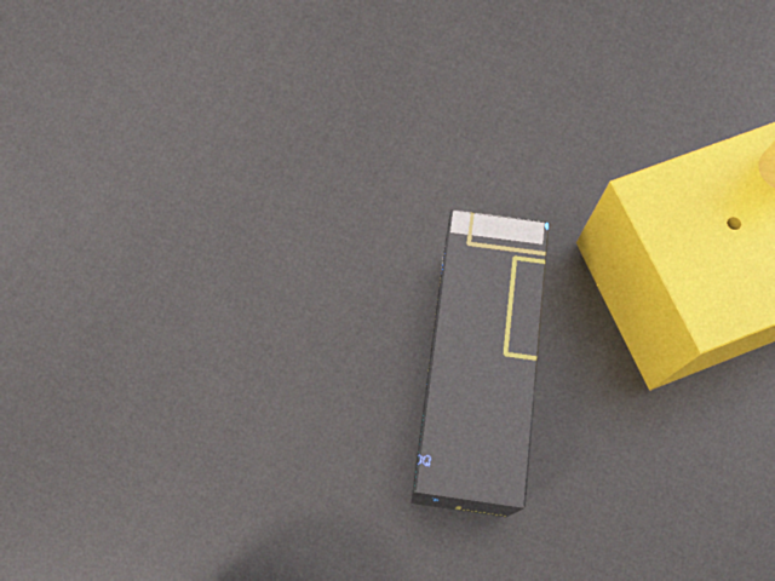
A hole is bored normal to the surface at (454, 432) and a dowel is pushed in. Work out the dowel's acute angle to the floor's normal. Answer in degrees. 0°
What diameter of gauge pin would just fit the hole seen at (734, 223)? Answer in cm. 0.5 cm
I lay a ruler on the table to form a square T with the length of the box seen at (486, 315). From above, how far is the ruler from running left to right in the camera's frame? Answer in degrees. 9°
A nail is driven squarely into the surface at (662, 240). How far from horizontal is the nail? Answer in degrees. 90°
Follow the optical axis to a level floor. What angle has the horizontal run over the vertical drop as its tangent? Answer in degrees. 19°
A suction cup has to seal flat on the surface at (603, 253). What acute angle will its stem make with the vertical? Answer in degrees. 90°
